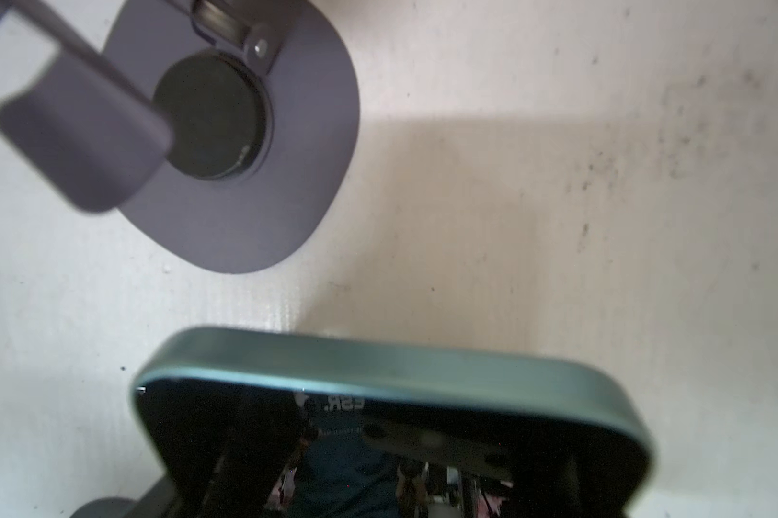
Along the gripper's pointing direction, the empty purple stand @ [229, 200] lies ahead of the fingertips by 3.3 cm.
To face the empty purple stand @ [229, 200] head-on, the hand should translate 4.6 cm left and 5.1 cm up.
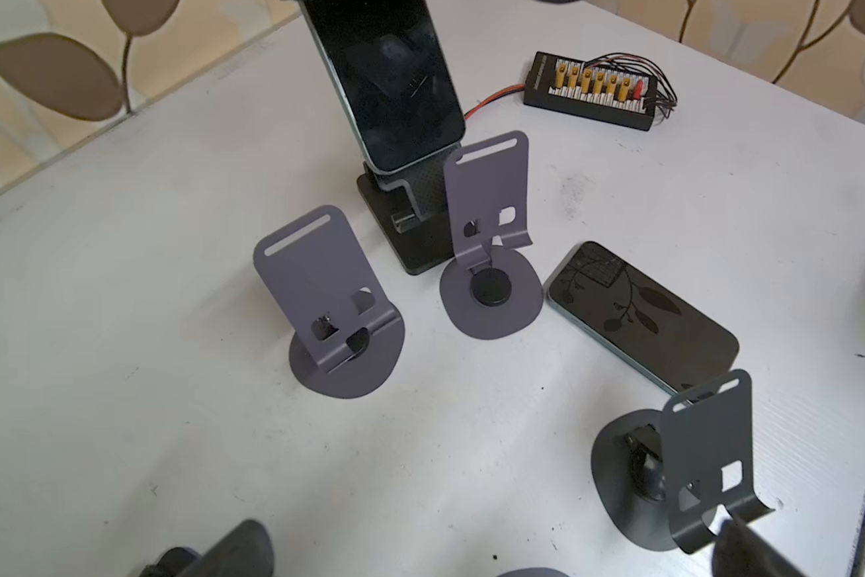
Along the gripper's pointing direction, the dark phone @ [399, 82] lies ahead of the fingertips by 23.5 cm.
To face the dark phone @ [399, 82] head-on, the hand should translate 5.8 cm left and 7.2 cm up.
